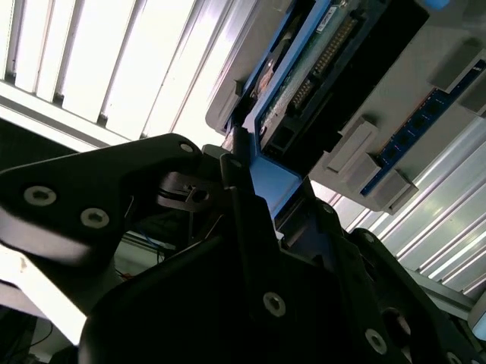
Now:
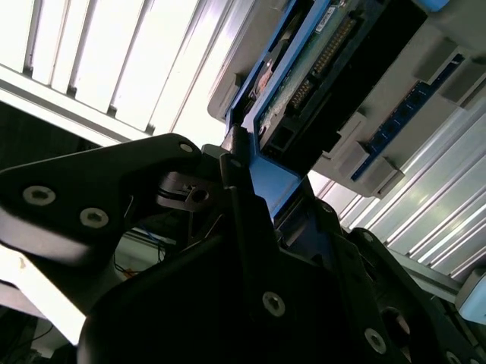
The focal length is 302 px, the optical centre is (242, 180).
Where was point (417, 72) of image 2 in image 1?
[433, 79]
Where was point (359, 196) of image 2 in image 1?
[367, 210]
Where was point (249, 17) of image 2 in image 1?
[251, 18]
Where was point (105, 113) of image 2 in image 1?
[95, 122]
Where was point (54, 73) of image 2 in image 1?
[39, 79]
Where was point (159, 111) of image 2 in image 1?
[153, 120]
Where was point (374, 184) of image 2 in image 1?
[385, 199]
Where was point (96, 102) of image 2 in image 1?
[85, 111]
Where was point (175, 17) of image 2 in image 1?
[170, 19]
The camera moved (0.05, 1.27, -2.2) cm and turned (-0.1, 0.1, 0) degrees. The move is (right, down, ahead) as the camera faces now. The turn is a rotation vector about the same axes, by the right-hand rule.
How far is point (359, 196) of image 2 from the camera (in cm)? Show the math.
In image 1: (367, 210)
Lens distortion: small
Corrected for the turn = (367, 210) rotated by (0.1, -0.1, 0) degrees = (366, 209)
Disparity in y = 209 - 196 = 13 px
Pixels from centre = 209 - 180 = 29 px
Depth = (focal length * move down - pixels from centre * move ahead) / disparity = (302 * 1.27 - 29 * (-2.2)) / 13 = (383.54 - (-63.8)) / 13 = 447.34 / 13 = 34.4 cm
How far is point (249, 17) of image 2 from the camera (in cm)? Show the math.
In image 1: (251, 18)
Lens distortion: small
Corrected for the turn = (251, 18) rotated by (0.1, -0.1, 0) degrees = (250, 17)
Disparity in x = 250 - 249 = 1 px, too small to triangulate
Depth by eye ~ 25.0 cm
